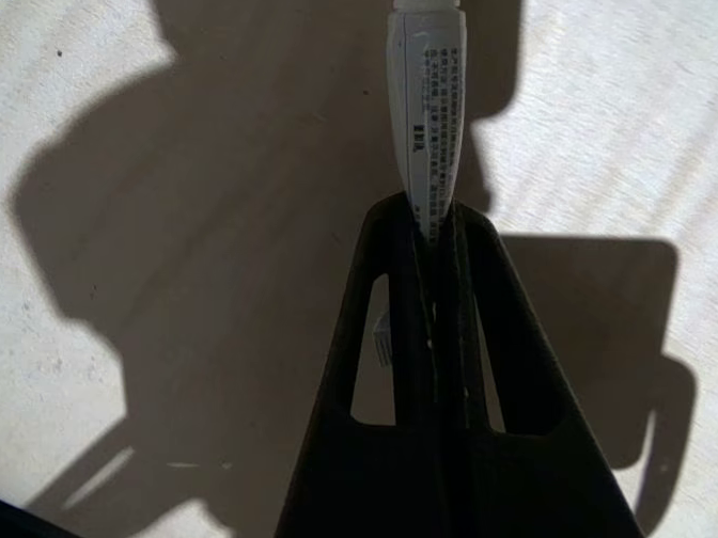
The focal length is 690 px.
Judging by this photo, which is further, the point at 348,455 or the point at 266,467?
the point at 266,467

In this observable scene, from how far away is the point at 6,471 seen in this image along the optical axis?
162 mm

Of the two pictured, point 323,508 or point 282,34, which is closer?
point 323,508

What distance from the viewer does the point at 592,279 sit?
14.2 cm

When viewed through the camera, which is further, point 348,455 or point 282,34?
point 282,34

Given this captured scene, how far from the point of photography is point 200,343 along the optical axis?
0.147m

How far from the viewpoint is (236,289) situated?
143 mm

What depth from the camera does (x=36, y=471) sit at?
0.529ft

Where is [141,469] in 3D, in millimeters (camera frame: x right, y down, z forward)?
(-50, 45, 159)

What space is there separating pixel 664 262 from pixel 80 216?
0.118 m

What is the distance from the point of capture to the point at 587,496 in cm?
7.3

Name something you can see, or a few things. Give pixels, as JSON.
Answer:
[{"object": "small white tube", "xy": [424, 92]}]

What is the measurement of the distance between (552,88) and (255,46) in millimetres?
56

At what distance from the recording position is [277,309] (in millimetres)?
144

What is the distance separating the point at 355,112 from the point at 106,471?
0.100 meters

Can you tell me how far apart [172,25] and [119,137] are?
2.4cm

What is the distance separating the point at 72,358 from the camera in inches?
5.87

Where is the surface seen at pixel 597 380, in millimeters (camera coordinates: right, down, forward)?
(52, 24, 150)
